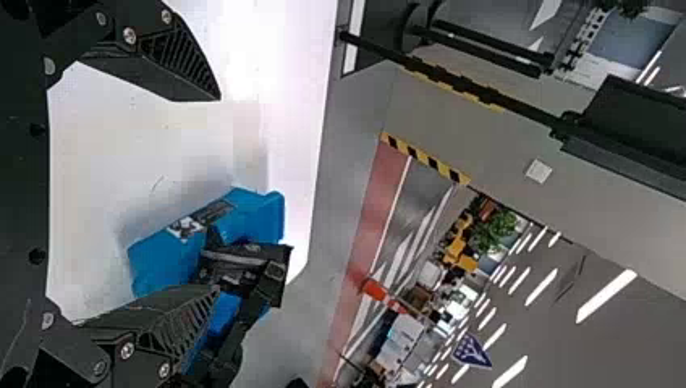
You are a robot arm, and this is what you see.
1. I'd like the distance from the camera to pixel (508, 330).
Approximately 6708 millimetres.
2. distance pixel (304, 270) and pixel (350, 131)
Somewhere around 1359 millimetres.
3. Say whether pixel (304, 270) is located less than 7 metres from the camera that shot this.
yes
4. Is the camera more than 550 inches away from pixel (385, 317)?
no
